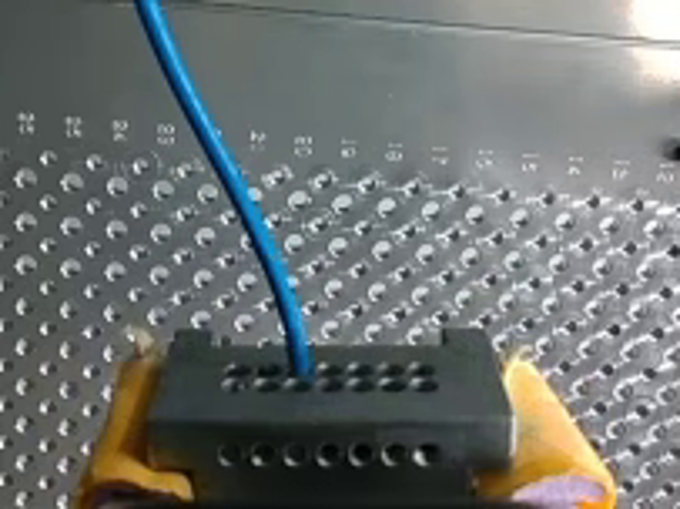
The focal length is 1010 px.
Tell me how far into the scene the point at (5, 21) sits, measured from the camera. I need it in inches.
The point at (5, 21) is at a depth of 16.4 in.

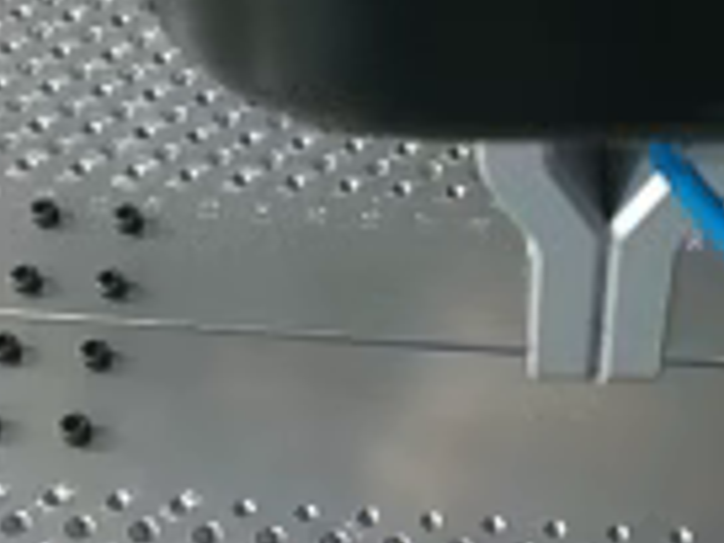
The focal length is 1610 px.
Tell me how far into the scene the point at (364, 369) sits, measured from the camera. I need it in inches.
The point at (364, 369) is at a depth of 21.7 in.

